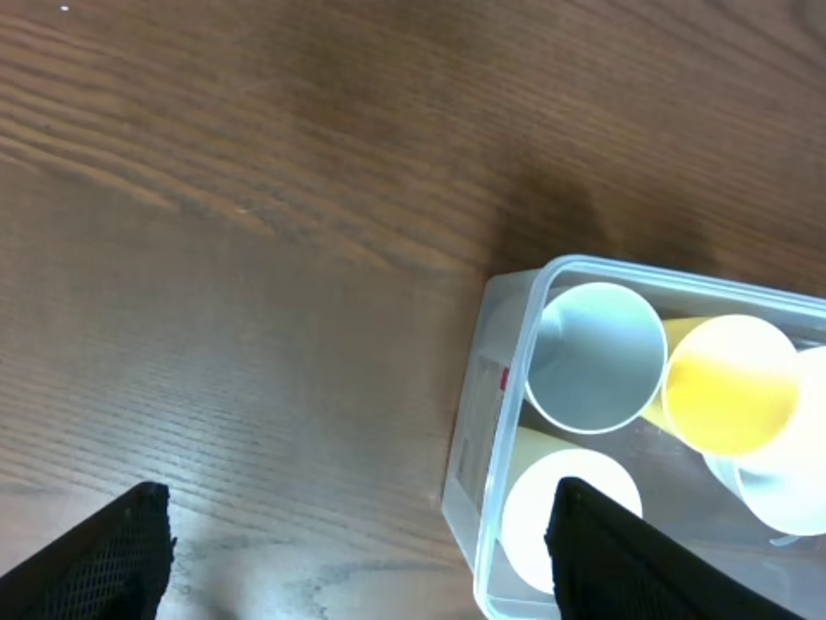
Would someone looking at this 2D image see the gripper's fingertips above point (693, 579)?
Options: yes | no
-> yes
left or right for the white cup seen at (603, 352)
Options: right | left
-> right
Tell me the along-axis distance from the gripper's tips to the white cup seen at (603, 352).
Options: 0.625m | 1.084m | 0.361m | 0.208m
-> 0.208m
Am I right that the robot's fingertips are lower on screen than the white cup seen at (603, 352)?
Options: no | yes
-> yes
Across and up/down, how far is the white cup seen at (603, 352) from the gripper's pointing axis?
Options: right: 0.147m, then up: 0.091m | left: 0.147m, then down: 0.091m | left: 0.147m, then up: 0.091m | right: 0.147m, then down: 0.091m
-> right: 0.147m, then down: 0.091m
